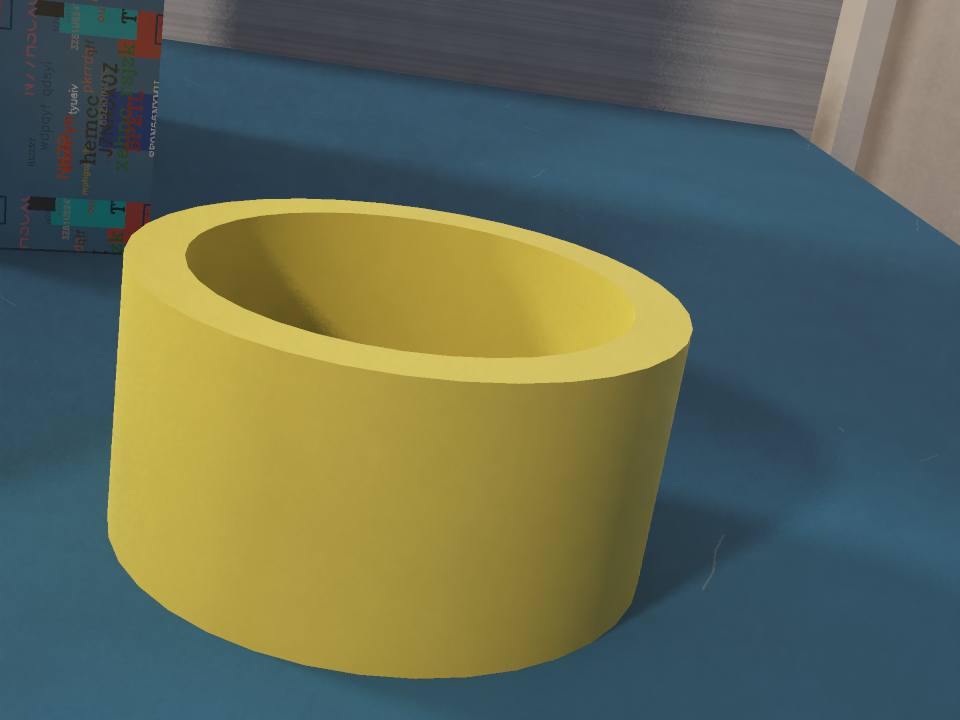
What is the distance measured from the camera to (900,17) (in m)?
3.689

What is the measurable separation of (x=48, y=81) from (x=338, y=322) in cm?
13.2

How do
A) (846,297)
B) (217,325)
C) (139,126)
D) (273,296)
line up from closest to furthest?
(217,325), (273,296), (139,126), (846,297)

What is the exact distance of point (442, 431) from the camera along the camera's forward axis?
18.7 centimetres

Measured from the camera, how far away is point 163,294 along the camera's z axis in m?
0.199

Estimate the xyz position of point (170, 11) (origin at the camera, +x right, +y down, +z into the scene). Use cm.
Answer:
(-17.0, -19.2, 74.0)

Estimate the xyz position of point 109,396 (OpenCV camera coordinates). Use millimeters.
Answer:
(-77, 8, 280)

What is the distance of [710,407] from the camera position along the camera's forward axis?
0.328 metres

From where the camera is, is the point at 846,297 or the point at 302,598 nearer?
the point at 302,598

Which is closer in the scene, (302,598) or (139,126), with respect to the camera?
(302,598)

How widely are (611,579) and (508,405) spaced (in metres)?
0.044

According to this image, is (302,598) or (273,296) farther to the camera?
(273,296)

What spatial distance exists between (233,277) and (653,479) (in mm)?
86

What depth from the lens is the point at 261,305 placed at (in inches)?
10.09

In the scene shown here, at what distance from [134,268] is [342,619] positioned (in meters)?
0.063

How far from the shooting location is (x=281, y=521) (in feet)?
0.633

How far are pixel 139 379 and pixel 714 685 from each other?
0.101 metres

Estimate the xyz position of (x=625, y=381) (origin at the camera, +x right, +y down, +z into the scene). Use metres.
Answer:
(0.021, 0.003, 0.198)

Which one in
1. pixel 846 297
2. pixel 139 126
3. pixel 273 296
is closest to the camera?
pixel 273 296

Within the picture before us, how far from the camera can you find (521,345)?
0.867 ft

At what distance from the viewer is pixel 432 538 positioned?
192mm

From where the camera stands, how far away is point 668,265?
449 mm

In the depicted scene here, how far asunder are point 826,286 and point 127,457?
0.987 feet
